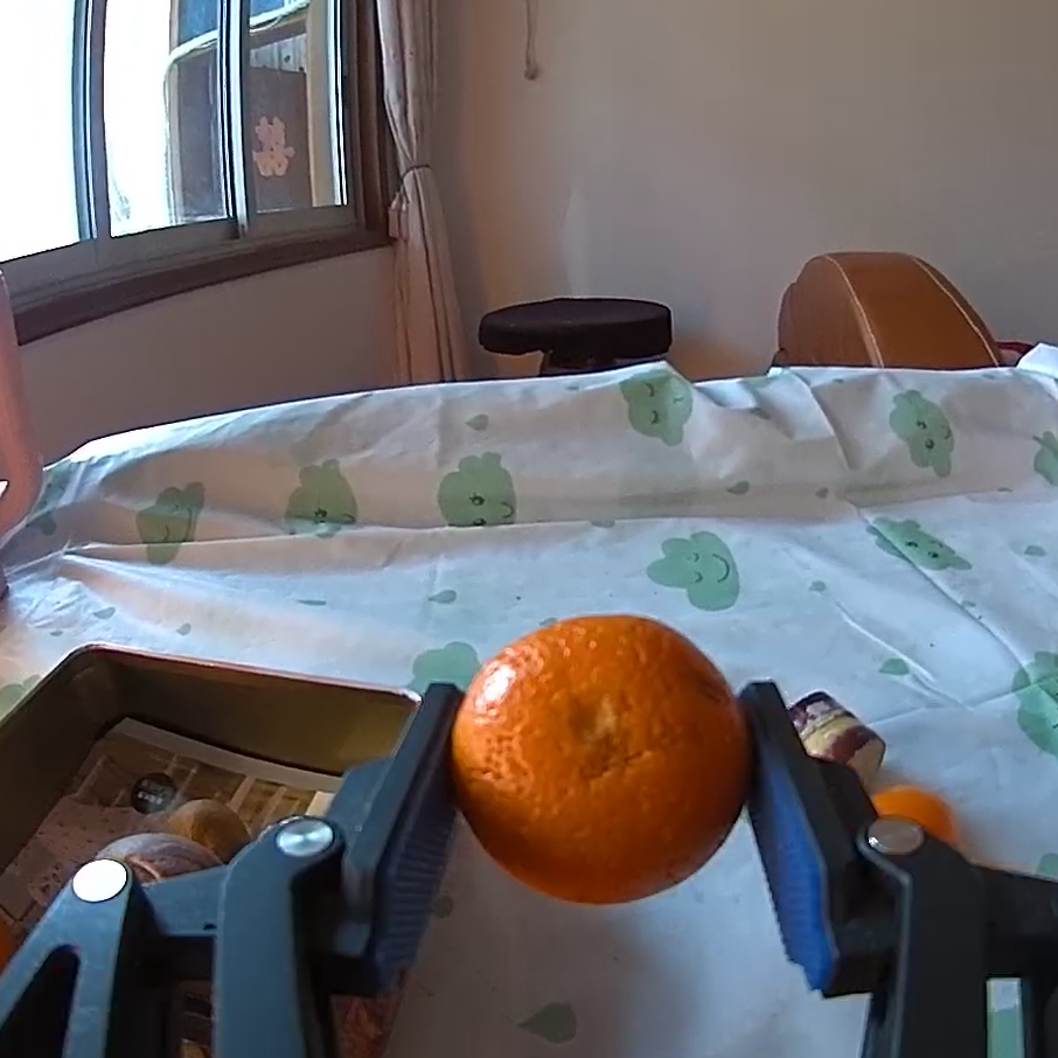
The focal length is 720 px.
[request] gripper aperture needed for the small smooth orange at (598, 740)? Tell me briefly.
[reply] Something like 4.3 cm.
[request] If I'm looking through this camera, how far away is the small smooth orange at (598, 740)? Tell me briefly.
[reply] 9.3 cm from the camera.
